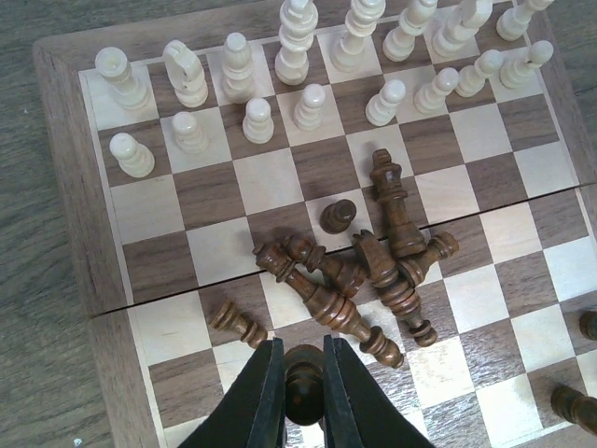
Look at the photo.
In camera coordinates, the point at (51, 222) has a depth of 198 mm.
distance from the point at (28, 54) to the point at (416, 203) is roughly 234 mm
When the point at (95, 219) and the point at (512, 172) are compared by distance to the camera, the closer is the point at (95, 219).
The distance from the camera to the point at (28, 54) is 206 mm.
The photo places the point at (208, 325) at a depth of 176 mm.
The estimated distance from the point at (95, 219) to the point at (51, 222) is 43 mm.
distance from the point at (208, 325) to the point at (183, 140) is roughly 89 mm
Measured from the camera, the point at (183, 140) is 172 mm away.
